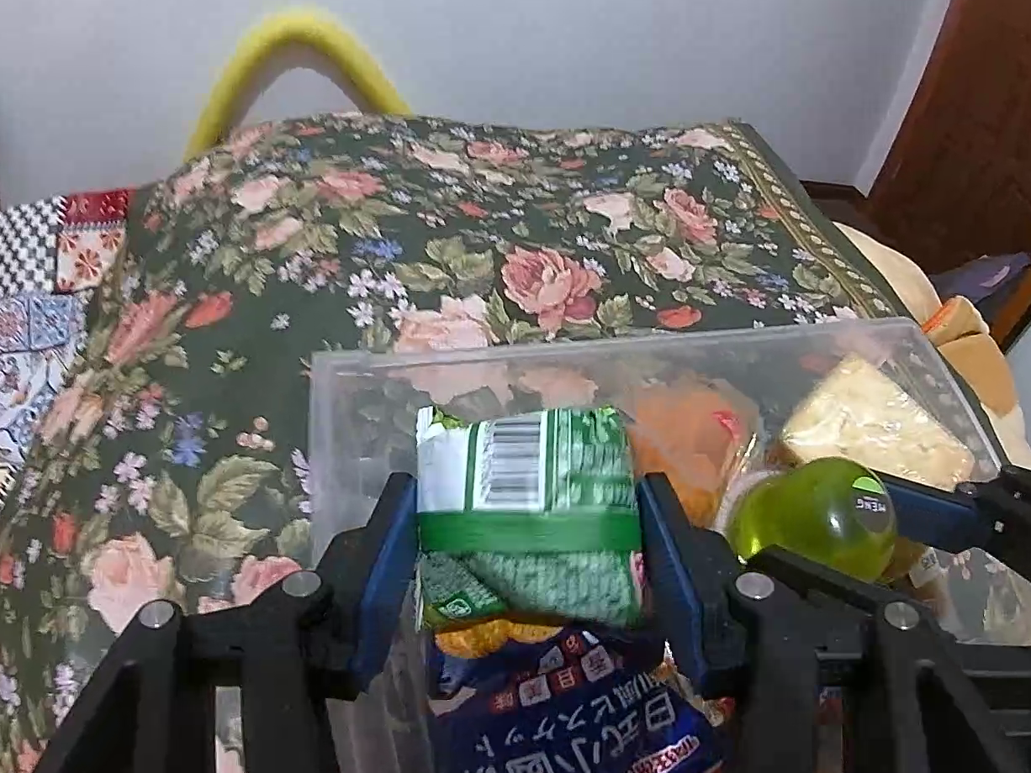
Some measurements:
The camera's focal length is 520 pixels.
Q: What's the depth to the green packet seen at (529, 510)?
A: Around 9.6 cm.
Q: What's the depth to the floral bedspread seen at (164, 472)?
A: Around 16.6 cm.
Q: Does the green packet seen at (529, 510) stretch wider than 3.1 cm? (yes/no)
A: Yes.
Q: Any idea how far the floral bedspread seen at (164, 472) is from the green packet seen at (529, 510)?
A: Roughly 16.4 cm in a straight line.
